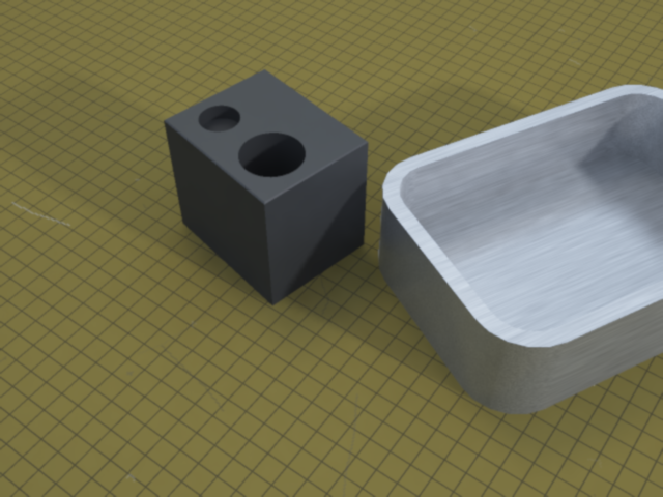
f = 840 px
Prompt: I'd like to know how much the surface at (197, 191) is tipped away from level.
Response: 90°

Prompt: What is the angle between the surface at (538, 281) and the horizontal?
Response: 0°

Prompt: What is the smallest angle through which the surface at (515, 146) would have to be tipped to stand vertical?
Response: 0°

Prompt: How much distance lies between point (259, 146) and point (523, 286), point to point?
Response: 11 centimetres

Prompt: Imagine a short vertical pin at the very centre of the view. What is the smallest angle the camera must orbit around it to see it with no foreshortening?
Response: 47°

